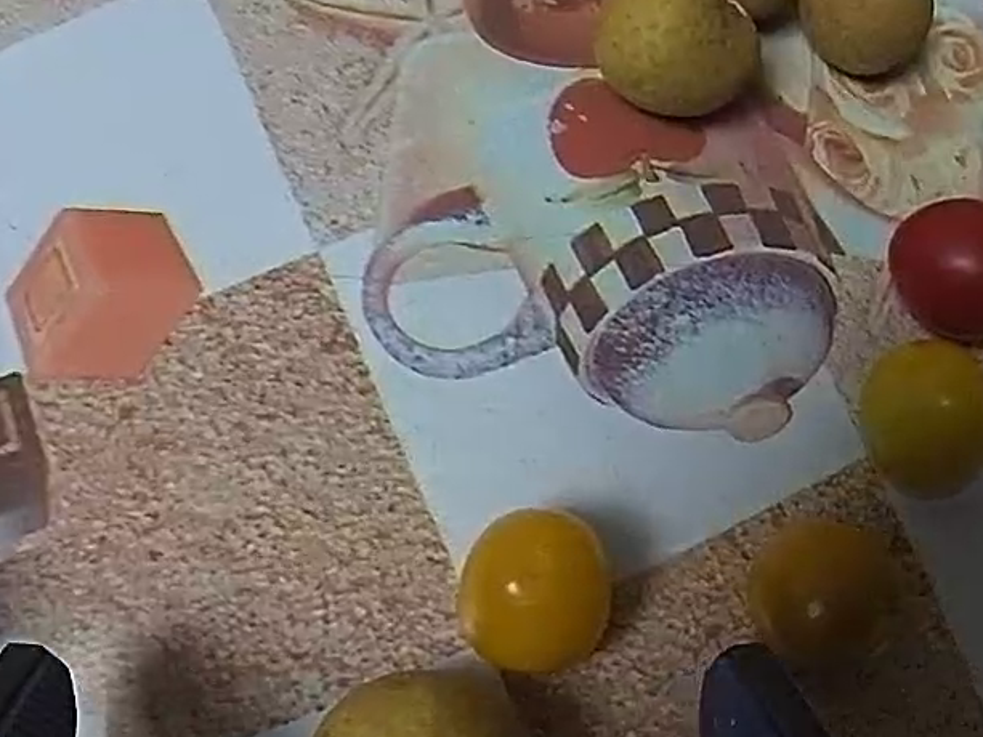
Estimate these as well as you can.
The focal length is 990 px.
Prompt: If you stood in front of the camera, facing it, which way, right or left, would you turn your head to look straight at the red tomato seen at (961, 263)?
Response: left

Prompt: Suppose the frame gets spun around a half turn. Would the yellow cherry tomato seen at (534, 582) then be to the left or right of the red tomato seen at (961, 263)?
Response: right

